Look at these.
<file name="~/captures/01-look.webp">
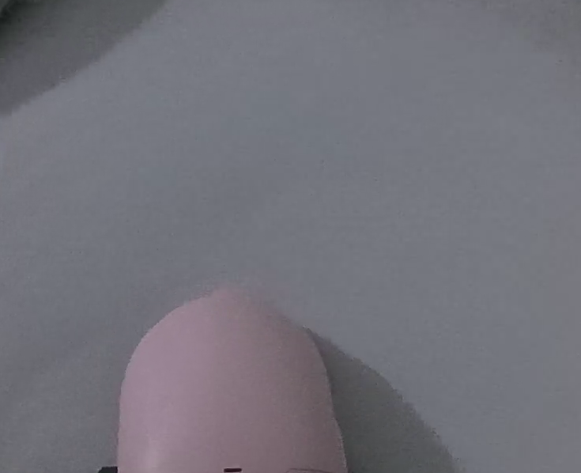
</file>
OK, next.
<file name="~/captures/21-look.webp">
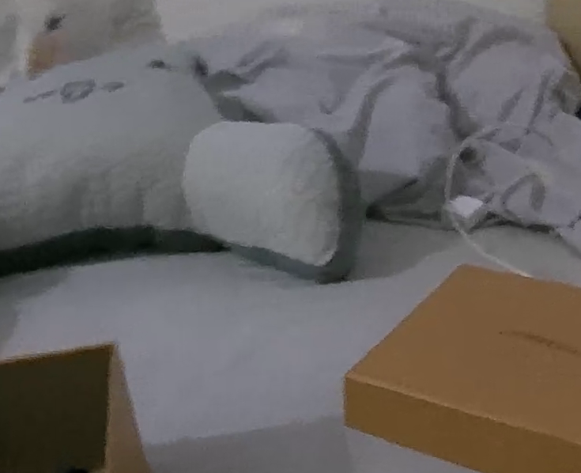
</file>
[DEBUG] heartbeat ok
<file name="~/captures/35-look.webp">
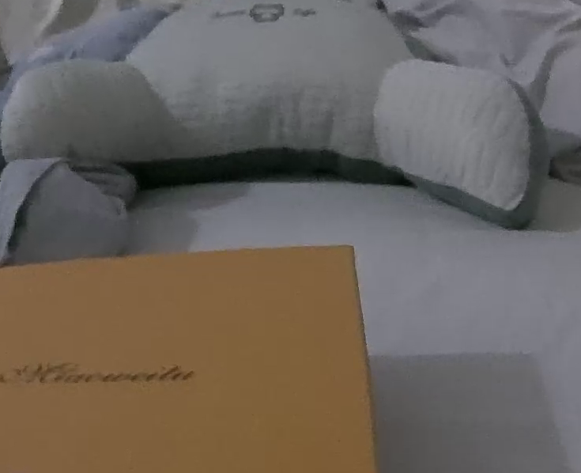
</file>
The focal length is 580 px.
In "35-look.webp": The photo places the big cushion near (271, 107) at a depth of 0.80 meters.
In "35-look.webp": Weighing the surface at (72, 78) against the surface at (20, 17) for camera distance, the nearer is the surface at (72, 78).
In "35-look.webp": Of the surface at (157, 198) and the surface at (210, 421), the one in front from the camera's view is the surface at (210, 421).
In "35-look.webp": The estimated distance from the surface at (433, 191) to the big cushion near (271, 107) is 0.24 meters.
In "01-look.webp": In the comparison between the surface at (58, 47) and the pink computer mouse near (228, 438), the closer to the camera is the pink computer mouse near (228, 438).
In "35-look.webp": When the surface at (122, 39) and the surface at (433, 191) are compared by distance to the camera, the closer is the surface at (433, 191).
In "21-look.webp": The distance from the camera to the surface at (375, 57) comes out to 1.04 meters.
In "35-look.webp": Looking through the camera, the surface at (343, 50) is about 0.80 meters away.
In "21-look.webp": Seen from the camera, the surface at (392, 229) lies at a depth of 0.87 meters.
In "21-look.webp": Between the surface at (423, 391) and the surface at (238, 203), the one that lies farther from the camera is the surface at (238, 203).
